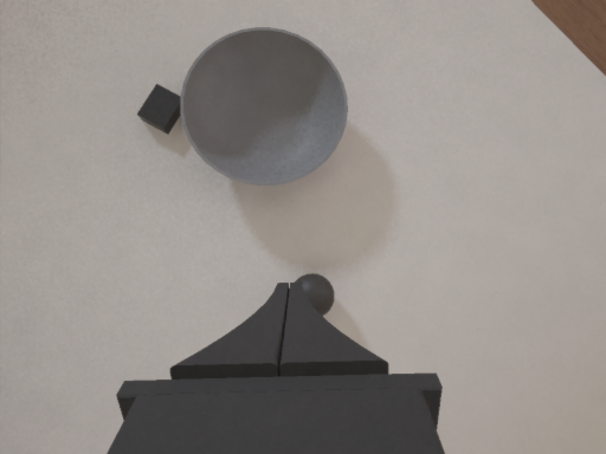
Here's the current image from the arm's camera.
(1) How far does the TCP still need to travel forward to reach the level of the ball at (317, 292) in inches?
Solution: 6.0 inches
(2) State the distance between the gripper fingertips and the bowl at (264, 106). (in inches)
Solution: 11.3 inches
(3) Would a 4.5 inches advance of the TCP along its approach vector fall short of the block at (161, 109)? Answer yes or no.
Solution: Yes
